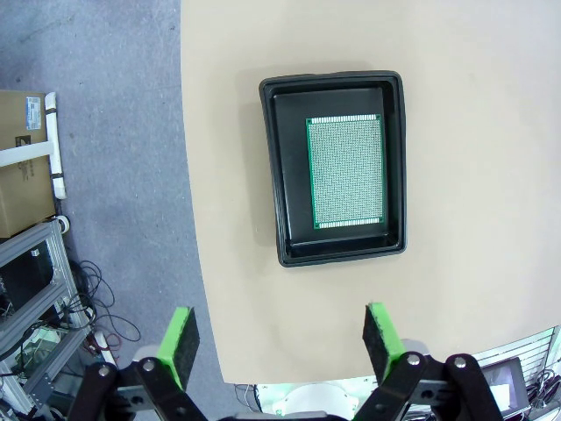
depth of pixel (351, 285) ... 0.372 m
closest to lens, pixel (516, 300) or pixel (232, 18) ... Pixel (232, 18)
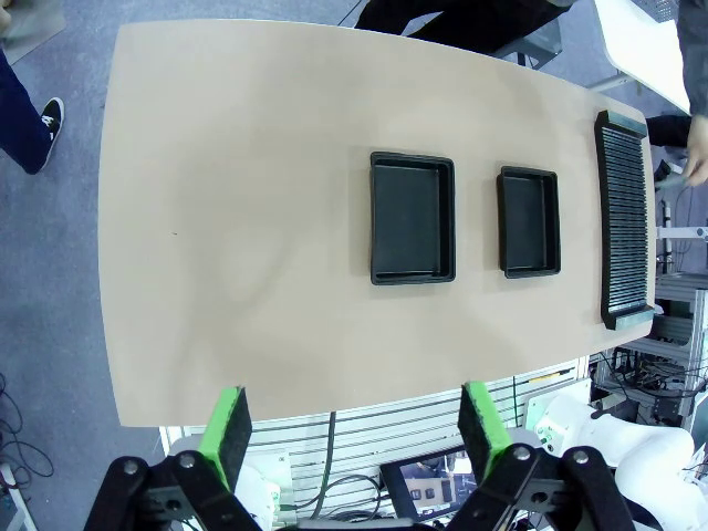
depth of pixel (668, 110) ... 2.275 m
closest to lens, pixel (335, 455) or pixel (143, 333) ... Pixel (143, 333)
